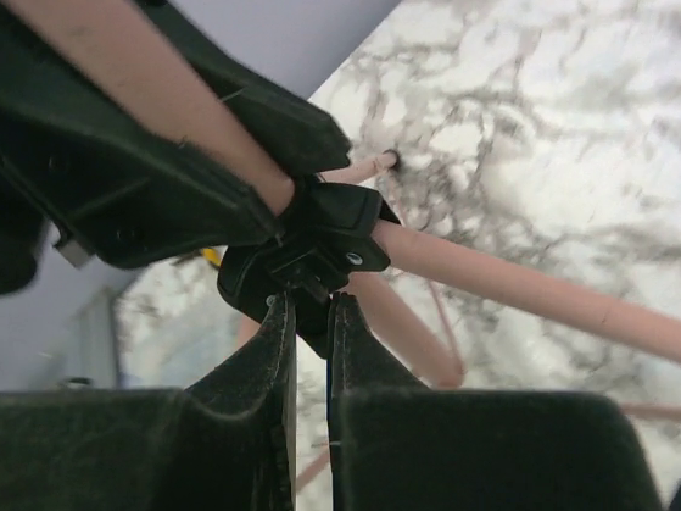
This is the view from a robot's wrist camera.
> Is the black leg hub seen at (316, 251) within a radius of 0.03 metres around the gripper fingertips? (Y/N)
Y
